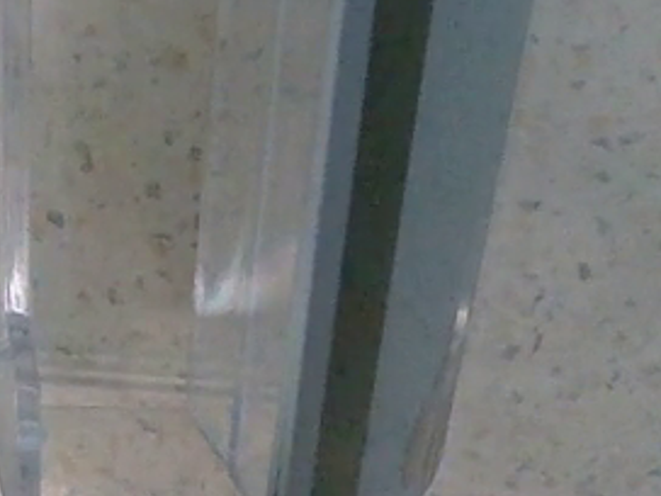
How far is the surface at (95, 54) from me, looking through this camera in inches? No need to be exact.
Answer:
Maybe 5 in.
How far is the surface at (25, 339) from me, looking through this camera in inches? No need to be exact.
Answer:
Maybe 6 in.
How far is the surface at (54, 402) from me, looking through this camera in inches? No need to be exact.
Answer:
Maybe 6 in.
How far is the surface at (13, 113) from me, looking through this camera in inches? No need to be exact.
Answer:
Maybe 5 in.
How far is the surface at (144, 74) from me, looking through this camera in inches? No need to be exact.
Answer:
Maybe 5 in.
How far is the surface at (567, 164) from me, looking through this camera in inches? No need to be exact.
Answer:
Maybe 6 in.
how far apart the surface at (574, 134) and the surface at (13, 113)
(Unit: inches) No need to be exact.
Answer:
roughly 3 in
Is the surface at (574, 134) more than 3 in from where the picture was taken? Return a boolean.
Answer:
True
